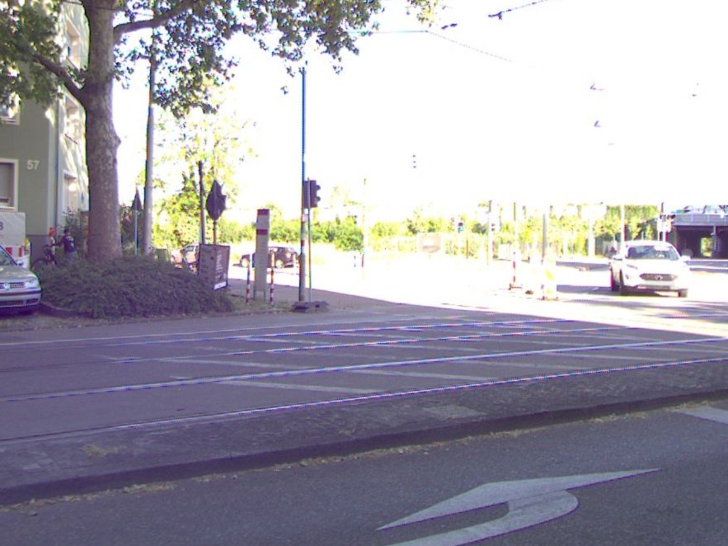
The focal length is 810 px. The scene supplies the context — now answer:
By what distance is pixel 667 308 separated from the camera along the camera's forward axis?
18.8 metres

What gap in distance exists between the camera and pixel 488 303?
755 inches

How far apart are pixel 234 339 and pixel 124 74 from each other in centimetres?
1346

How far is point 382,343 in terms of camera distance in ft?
36.1

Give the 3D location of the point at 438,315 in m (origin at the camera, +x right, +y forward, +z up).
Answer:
(1.28, 15.23, -0.73)

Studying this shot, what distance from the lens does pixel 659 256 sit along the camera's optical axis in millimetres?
26526

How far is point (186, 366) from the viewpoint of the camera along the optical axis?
8.47 meters

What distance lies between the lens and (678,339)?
1287cm

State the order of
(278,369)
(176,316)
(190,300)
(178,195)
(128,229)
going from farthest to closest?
1. (178,195)
2. (128,229)
3. (190,300)
4. (176,316)
5. (278,369)

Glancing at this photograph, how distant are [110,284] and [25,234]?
9.31m

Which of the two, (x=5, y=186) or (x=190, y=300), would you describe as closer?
(x=190, y=300)

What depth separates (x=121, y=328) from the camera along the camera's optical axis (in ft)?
39.2

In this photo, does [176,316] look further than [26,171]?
No

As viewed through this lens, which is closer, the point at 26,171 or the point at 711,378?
the point at 711,378

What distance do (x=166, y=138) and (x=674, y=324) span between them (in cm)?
4868

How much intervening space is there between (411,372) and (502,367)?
1.18 m

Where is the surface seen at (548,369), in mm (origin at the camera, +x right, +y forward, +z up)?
(1968, 9392, -997)

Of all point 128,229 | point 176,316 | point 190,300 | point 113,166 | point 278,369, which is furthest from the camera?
point 128,229

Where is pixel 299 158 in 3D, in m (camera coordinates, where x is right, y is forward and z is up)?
(-1.64, 20.11, 2.73)

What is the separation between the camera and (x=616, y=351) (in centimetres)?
1130

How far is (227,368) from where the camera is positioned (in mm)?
8671

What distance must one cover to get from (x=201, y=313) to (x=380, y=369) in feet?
23.6

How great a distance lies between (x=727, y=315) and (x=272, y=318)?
9.32 m
